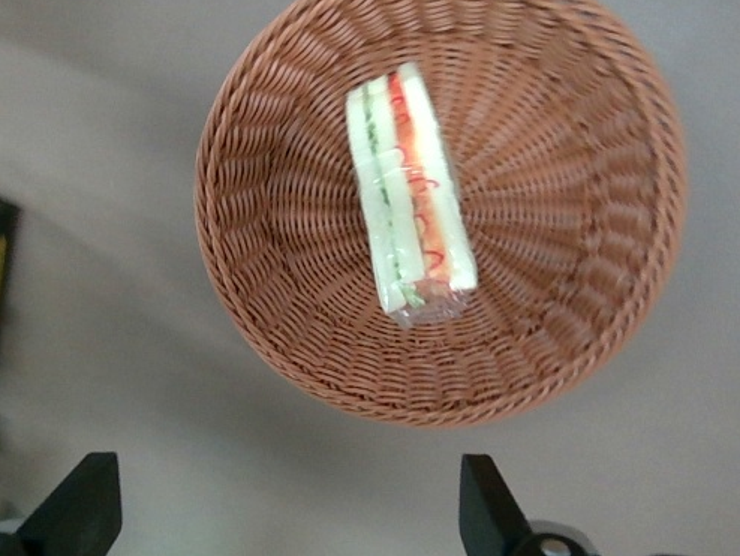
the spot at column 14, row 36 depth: 38.6 cm
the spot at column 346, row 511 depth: 50.6 cm
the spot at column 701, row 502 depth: 47.4 cm
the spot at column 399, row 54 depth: 36.3 cm
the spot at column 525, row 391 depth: 39.1 cm
